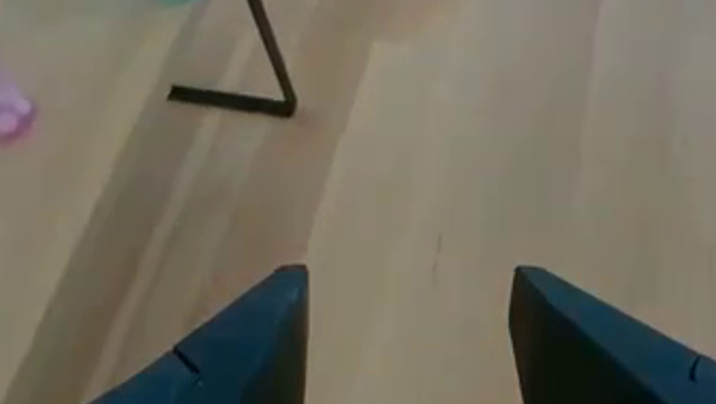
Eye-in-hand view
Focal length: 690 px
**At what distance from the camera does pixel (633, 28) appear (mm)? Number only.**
442

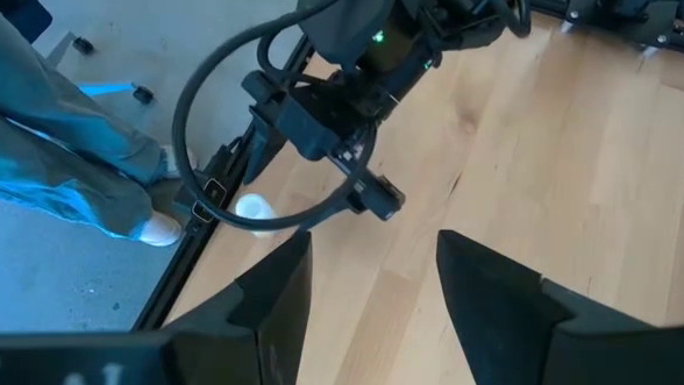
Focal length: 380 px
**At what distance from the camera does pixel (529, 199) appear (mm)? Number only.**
427

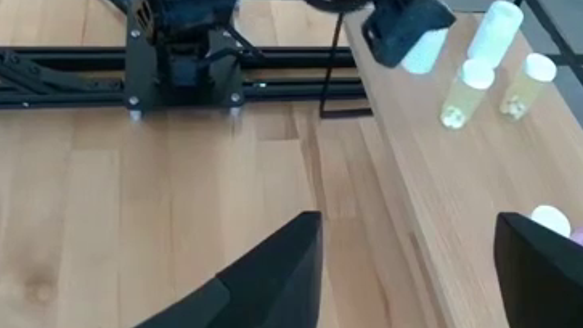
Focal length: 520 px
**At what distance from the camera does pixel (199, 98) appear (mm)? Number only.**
593

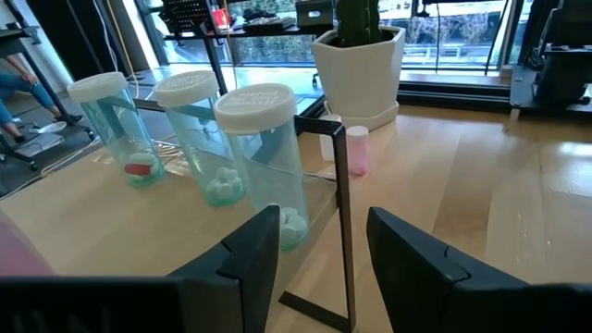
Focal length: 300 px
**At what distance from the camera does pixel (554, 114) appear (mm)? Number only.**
441

